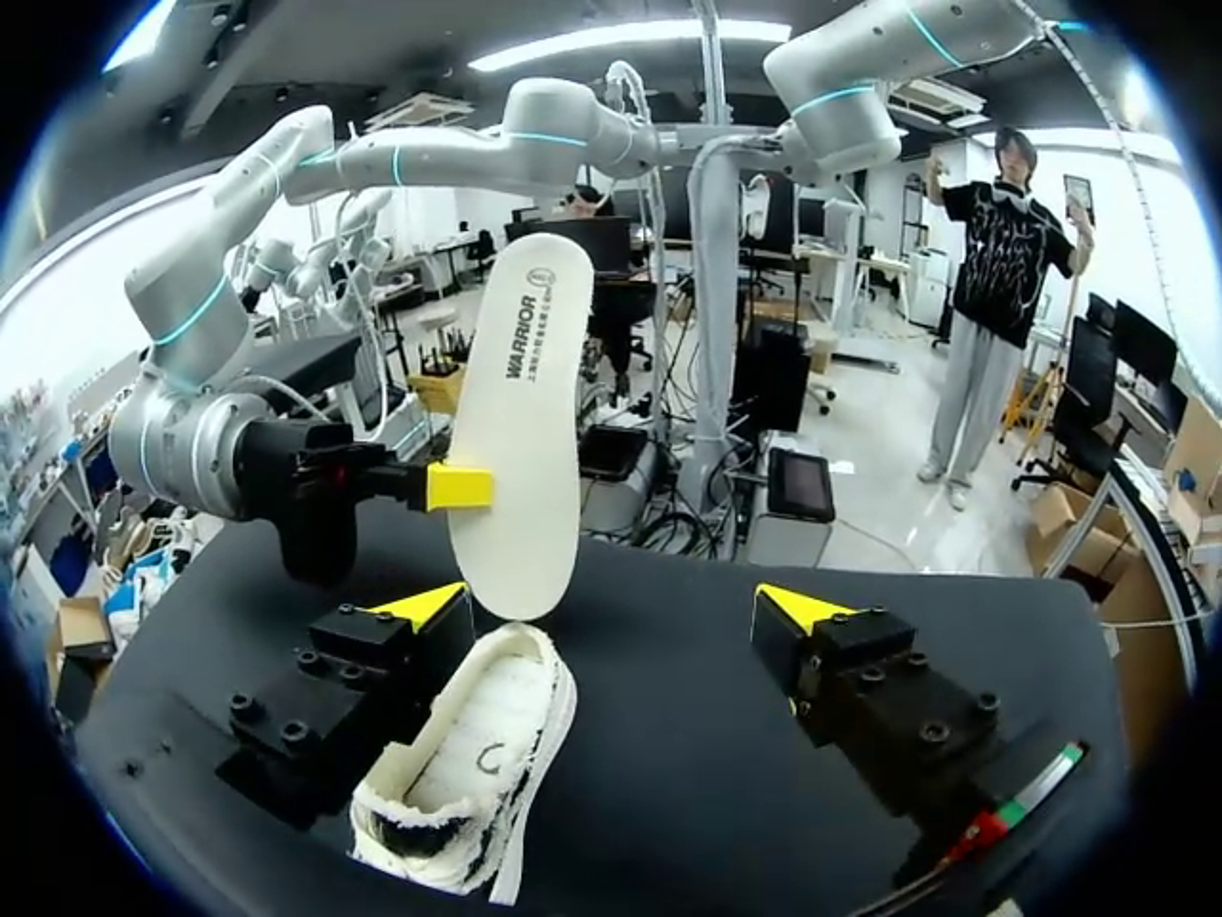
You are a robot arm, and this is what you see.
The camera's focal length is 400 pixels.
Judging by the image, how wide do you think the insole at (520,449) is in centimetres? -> Roughly 7.3 cm
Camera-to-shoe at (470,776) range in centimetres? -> Roughly 18.5 cm
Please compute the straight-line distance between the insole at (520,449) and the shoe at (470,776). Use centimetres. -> Roughly 22.2 cm
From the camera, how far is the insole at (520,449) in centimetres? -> Roughly 23.5 cm
